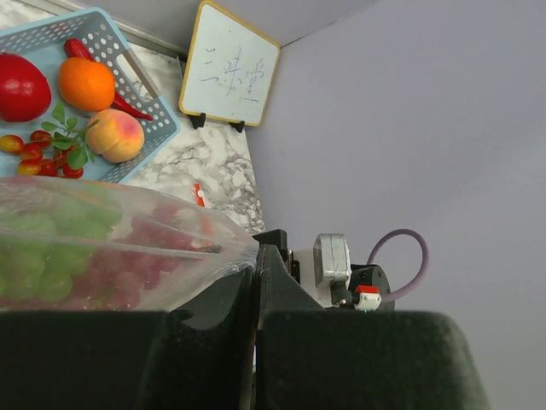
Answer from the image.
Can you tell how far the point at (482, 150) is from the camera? About 66.8 centimetres.
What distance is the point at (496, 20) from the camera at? About 63.5 centimetres.
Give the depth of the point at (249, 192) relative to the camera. About 87.0 centimetres.
